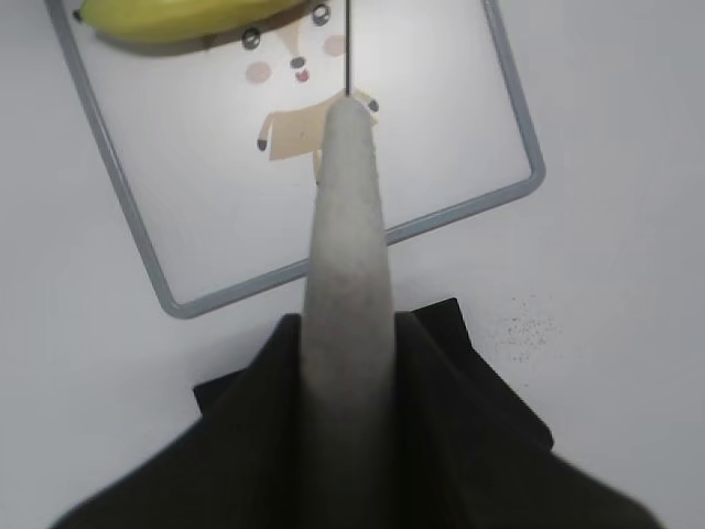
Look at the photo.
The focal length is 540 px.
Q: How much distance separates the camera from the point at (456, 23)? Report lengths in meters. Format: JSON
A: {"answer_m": 0.280}
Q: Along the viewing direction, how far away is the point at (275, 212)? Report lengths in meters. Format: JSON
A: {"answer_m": 0.290}
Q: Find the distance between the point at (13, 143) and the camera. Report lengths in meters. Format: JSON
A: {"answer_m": 0.289}
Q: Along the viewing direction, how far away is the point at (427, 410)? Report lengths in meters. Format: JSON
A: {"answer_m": 0.080}
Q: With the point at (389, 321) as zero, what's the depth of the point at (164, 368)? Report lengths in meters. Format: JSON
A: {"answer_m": 0.207}
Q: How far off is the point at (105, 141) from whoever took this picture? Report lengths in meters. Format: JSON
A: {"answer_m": 0.286}
